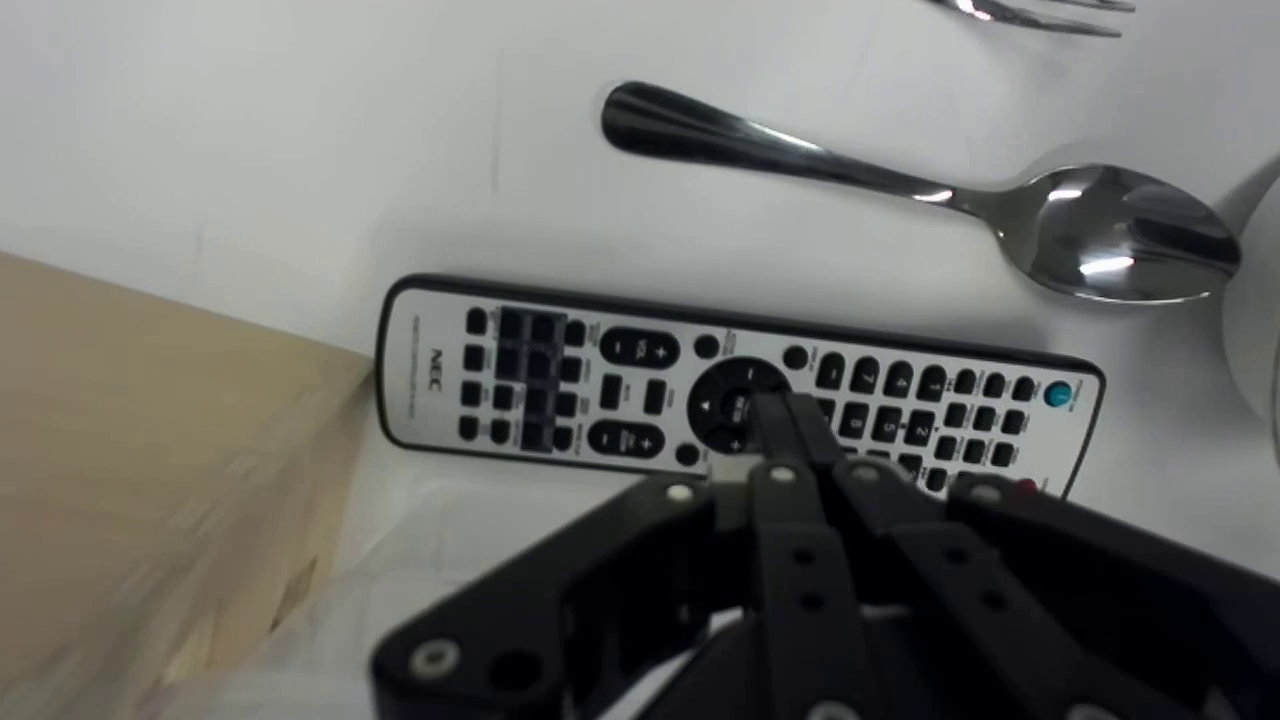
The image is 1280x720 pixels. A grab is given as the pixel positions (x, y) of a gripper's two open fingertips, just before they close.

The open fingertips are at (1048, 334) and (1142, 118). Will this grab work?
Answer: Yes

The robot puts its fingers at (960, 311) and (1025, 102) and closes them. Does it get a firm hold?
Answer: No

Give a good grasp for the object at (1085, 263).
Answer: [[1074, 332], [1154, 129]]

